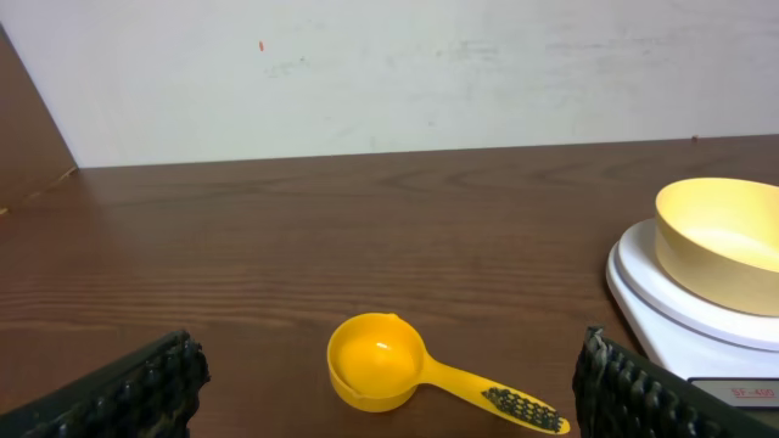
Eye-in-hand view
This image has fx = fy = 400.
How far away along the pointing direction is the white kitchen scale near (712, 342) from the gripper fingertips?
12.1 centimetres
Is the white kitchen scale leftward or rightward of the gripper?
right
how far is the pale-yellow bowl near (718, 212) away from the gripper tips
33.2 centimetres
